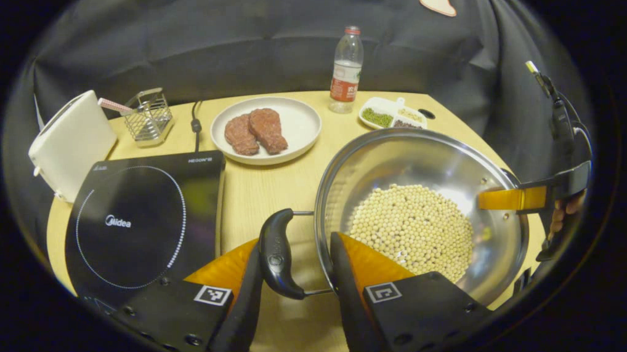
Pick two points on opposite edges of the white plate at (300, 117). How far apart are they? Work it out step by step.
True size ~ 21.9 cm
Edge pixels: (210, 130), (321, 130)
Size in the image = 321 - 210 = 111 px
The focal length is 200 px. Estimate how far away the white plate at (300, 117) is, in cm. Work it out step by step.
Distance from the camera = focal length * true size / size in the image = 200 * 21.9 / 111 = 39.5 cm
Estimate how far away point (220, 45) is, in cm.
41.6
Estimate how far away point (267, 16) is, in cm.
38.5
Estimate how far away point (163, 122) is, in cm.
38.0
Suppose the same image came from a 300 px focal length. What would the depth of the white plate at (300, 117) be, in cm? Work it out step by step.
Distance from the camera = focal length * true size / size in the image = 300 * 21.9 / 111 = 59.2 cm
